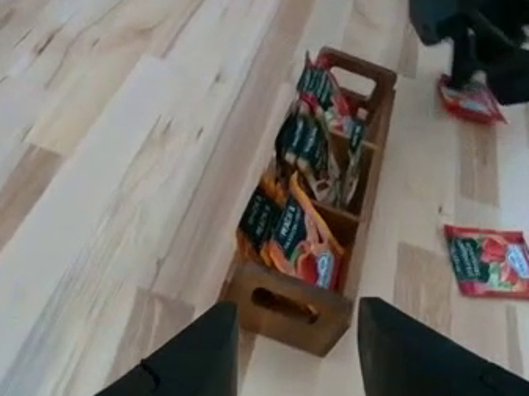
measured fingertip distance to the wooden tray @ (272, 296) - 20.5 cm.
